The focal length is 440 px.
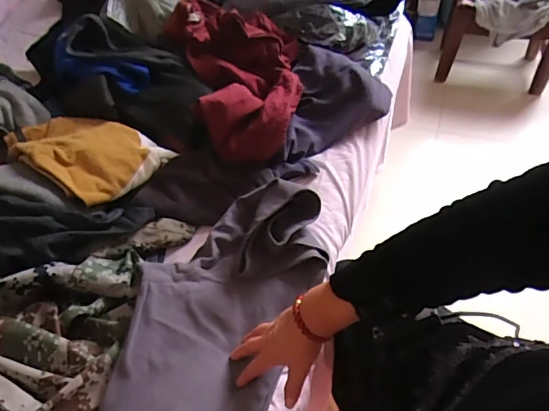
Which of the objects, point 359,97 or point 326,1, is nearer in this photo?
point 359,97

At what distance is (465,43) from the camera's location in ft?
6.802

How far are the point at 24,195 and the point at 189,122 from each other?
0.315 meters

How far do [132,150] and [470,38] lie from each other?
1.873m

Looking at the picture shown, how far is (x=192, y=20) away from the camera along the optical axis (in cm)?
100.1

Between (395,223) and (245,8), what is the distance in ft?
4.162

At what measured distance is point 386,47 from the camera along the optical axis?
1115 millimetres

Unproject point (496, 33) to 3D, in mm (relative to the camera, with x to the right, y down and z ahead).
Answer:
(866, -674, 1774)

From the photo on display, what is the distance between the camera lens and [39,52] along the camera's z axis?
104.3cm

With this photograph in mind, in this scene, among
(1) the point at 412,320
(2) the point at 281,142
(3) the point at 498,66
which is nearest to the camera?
(1) the point at 412,320

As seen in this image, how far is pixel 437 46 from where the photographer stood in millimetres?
2341

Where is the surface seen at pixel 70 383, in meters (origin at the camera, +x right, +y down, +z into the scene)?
(-0.250, 0.218, 0.531)

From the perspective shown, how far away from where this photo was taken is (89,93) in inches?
33.88

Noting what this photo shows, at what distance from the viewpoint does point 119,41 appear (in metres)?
0.992

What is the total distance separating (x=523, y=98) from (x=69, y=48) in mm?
1785

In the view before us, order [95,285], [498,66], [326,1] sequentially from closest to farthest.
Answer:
[95,285] < [326,1] < [498,66]

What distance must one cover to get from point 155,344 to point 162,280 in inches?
3.65

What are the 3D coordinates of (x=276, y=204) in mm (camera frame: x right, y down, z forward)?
(2, -1, 651)

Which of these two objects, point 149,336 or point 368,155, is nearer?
point 149,336

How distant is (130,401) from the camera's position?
0.544 m

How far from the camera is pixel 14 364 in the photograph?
53.3 cm

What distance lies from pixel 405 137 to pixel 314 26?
0.915 metres

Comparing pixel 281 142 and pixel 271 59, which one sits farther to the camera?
pixel 271 59
